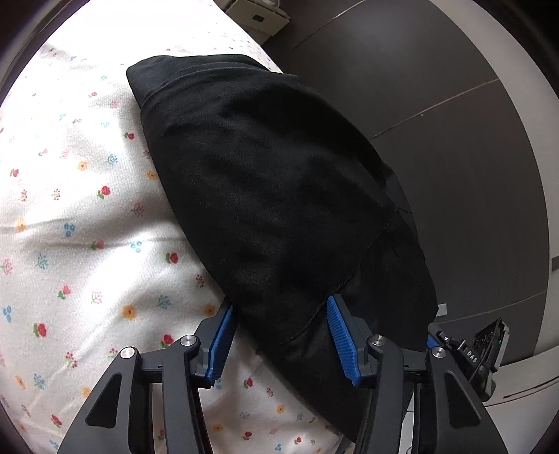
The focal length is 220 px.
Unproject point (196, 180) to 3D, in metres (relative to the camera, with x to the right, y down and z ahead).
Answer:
(-0.042, -0.032, 0.099)

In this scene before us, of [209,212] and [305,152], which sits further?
[305,152]

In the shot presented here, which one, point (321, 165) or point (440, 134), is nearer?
point (321, 165)

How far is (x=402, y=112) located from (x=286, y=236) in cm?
102.0

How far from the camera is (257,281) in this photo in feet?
0.333

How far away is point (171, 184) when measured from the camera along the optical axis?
10.3 cm

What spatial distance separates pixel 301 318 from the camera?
0.351ft

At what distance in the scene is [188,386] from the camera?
0.052m

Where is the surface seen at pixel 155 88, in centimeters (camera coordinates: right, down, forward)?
(-8.3, -10.3, 9.6)

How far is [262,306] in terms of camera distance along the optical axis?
10.1 cm

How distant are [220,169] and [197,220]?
1.12 inches

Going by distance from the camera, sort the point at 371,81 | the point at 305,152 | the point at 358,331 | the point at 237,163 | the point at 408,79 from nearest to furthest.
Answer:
the point at 358,331 → the point at 237,163 → the point at 305,152 → the point at 408,79 → the point at 371,81

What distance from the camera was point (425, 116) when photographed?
2.200 feet

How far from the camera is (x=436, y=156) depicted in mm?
727

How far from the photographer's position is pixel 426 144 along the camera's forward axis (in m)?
0.733

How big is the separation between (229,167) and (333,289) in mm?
89

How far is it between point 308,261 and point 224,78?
0.434ft

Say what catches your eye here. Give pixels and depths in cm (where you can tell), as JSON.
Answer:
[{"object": "flowered bedsheet", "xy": [87, 216]}, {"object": "folded black garment", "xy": [272, 181], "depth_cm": 11.1}]
